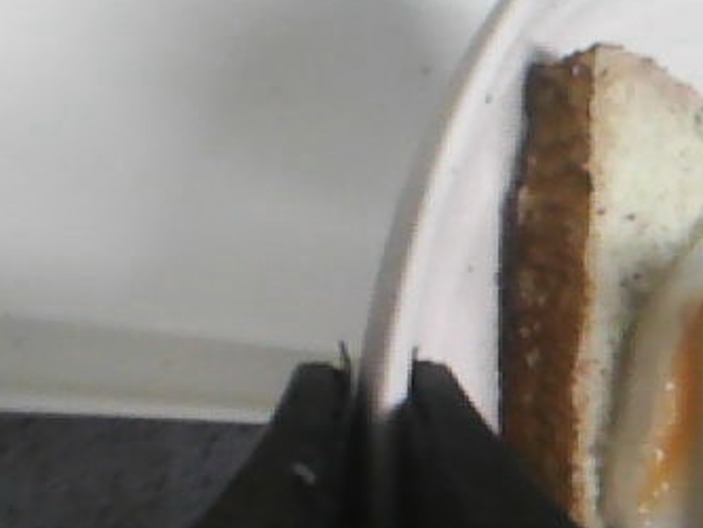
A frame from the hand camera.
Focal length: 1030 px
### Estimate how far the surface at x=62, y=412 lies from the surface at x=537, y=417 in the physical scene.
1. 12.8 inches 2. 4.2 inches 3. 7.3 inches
2.

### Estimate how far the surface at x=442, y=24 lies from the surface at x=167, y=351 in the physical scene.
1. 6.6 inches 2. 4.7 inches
1.

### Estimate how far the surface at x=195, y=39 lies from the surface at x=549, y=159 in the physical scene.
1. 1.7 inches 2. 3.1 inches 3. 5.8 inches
3.

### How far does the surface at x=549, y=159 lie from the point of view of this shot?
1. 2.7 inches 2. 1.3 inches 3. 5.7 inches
3.

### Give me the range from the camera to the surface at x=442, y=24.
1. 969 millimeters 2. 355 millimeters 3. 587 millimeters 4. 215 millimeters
2.

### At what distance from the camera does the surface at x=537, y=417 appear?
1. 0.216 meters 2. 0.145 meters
2.

